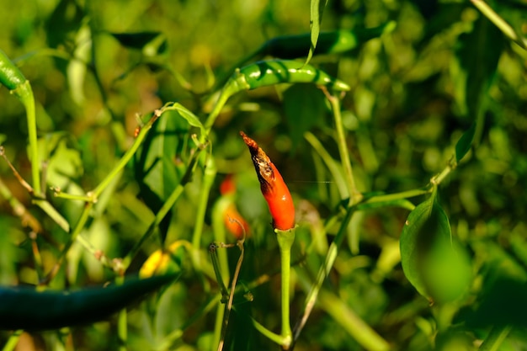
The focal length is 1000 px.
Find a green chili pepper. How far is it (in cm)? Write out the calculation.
Location: (272, 78)
Opposite edges: (221, 90), (348, 85)
Size in the image = √((348 − 221)² + (90 − 85)²) = 127 px
Physical size ≈ 4.8 cm
Depth = focal length × physical size / size in the image = 1000 × 4.8 / 127 = 37.8 cm
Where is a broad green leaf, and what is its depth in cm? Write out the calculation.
Location: (476, 68)
Opposite edges: (460, 159), (485, 18)
Size in the image = √((485 − 460)² + (159 − 18)²) = 143 px
Physical size ≈ 6.9 cm
Depth = focal length × physical size / size in the image = 1000 × 6.9 / 143 = 48.3 cm
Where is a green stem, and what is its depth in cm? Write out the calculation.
Location: (322, 273)
Opposite edges: (293, 341), (352, 206)
Size in the image = √((352 − 293)² + (341 − 206)²) = 147 px
Physical size ≈ 5.7 cm
Depth = focal length × physical size / size in the image = 1000 × 5.7 / 147 = 38.8 cm
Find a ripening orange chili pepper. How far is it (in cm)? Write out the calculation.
Location: (272, 187)
Opposite edges: (242, 131), (290, 228)
Size in the image = √((290 − 242)² + (228 − 131)²) = 108 px
Physical size ≈ 3.7 cm
Depth = focal length × physical size / size in the image = 1000 × 3.7 / 108 = 34.3 cm
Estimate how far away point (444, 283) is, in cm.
29.3
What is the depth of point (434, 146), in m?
0.611
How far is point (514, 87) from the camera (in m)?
0.597
